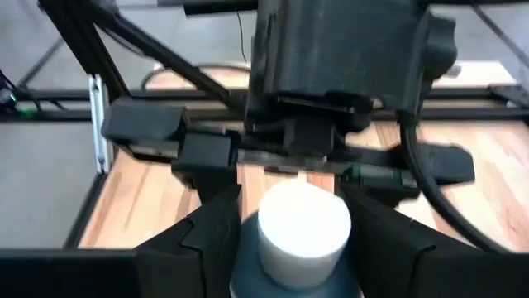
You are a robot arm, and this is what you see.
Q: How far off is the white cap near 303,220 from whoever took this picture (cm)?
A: roughly 7.6 centimeters
